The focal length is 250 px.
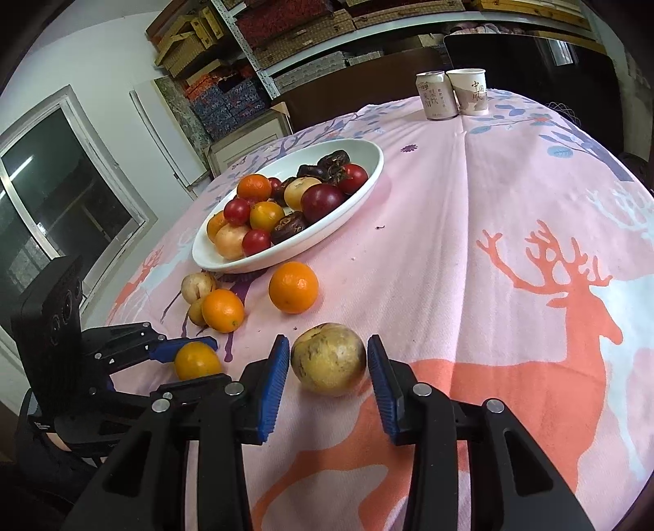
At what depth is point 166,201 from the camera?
1.240m

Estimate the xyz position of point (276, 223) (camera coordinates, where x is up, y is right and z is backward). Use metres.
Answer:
(0.055, -0.053, -0.244)

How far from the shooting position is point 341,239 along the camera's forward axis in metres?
0.224

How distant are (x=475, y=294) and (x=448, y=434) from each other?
100 millimetres

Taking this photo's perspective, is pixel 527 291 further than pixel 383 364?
Yes

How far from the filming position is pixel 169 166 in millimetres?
1221

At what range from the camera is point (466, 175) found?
21.0cm

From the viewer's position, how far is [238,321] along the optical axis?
19.5 centimetres

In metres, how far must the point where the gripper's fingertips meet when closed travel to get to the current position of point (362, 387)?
0.027

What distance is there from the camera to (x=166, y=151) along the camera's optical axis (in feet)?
3.867

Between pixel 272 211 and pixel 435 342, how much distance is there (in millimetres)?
195

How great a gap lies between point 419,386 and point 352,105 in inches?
51.04

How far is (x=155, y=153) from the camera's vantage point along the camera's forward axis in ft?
3.678

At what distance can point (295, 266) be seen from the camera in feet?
0.586

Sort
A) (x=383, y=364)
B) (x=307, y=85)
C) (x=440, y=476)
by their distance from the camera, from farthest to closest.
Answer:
(x=307, y=85)
(x=383, y=364)
(x=440, y=476)

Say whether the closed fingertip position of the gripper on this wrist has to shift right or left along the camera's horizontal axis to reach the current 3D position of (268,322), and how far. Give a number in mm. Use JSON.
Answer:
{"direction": "left", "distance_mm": 48}

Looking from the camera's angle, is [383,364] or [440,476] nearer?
[440,476]

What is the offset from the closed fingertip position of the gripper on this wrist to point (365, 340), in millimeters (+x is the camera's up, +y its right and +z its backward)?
(0, 21, -15)

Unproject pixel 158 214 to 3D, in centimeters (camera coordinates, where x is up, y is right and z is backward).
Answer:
(37.7, -100.2, -120.2)

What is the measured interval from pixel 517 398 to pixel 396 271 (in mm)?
115

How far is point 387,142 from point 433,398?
1.242ft

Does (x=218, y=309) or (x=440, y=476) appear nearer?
(x=440, y=476)

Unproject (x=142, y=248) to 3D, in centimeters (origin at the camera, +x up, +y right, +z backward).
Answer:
(16.8, -103.7, -111.6)

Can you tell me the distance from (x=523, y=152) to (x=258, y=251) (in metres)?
0.303

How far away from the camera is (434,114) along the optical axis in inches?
13.78

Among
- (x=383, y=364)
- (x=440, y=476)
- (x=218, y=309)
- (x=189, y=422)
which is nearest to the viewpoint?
(x=440, y=476)

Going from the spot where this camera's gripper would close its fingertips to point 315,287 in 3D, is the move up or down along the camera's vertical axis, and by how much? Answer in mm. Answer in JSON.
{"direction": "up", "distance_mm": 30}
